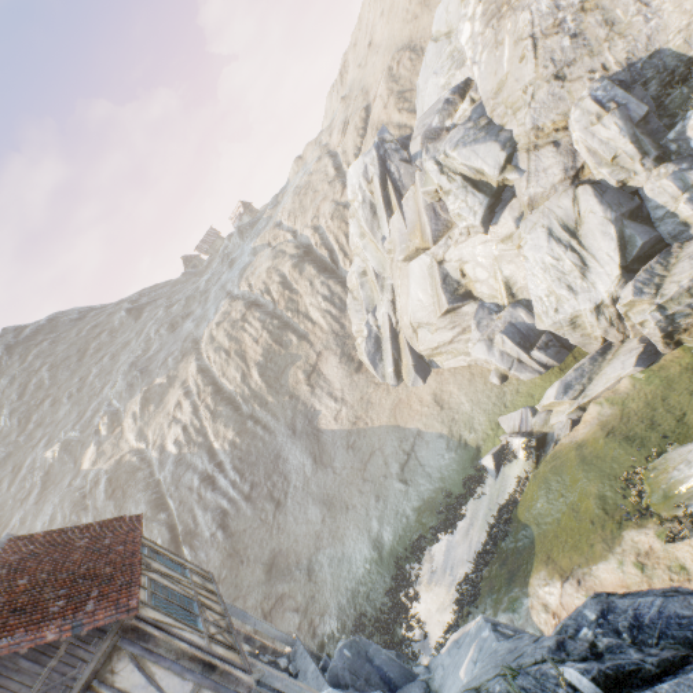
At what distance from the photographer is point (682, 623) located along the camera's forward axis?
6966 mm

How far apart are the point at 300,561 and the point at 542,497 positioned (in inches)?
652

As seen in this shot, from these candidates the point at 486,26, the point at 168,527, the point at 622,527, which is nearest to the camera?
the point at 622,527

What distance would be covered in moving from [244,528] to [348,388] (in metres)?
12.8

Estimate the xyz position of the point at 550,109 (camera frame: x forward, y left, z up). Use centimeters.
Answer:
(2035, -900, 1057)

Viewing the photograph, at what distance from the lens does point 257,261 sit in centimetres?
5498

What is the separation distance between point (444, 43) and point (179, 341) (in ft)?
153

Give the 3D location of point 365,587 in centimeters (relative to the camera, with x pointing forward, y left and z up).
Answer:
(2298, -87, -1255)

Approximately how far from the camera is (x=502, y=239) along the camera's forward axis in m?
23.5

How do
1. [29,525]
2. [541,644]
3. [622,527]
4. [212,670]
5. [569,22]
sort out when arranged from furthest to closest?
1. [29,525]
2. [569,22]
3. [622,527]
4. [212,670]
5. [541,644]

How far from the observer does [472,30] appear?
79.2 ft

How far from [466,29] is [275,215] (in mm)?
43888

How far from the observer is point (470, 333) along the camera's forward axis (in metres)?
25.8

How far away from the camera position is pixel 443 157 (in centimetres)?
2436

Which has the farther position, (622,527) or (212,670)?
(622,527)

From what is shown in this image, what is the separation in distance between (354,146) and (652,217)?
116ft

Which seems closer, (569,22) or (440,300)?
(569,22)

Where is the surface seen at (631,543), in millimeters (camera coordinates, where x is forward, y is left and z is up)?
(13165, -8076, -5635)

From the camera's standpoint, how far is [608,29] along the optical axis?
18.4m

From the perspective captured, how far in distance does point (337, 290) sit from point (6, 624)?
33.3m

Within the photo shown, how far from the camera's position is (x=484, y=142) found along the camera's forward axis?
22713 mm

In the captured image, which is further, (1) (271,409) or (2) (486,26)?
(1) (271,409)

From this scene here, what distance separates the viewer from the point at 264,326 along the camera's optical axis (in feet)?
144
